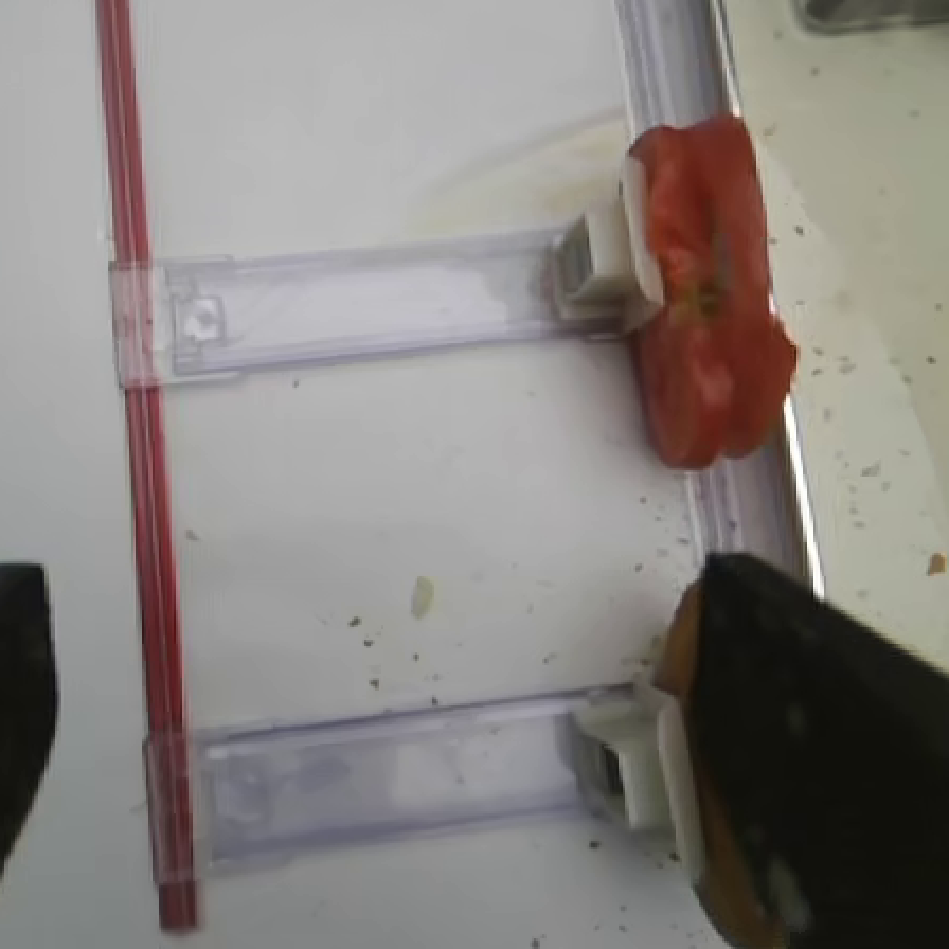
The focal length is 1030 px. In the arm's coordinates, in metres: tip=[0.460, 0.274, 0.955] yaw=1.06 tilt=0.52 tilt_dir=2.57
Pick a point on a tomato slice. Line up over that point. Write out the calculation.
Tomato slice: at (717, 356)
Spot straight below the gripper: (344, 578)
Error right in the image ≈ 0.093 m
Error up in the image ≈ 0.057 m
Image right, in the arm's axes = (cos(yaw), sin(yaw)) = (cos(1.06), sin(1.06)) = (0.489, 0.872)
Image up, in the arm's axes = (-sin(yaw), cos(yaw)) = (-0.872, 0.489)
Move = error right × image right + error up × image up = 0.093 × (0.489, 0.872) + 0.057 × (-0.872, 0.489) = (-0.004, 0.109) m
Goal = tip + move = (0.460, 0.274) + (-0.004, 0.109) = (0.456, 0.383) m
Distance to move = √((-0.004)² + 0.109²) = 0.109 m
Lined up already (within 0.02 m)? 0.109 ≥ 0.02, so no
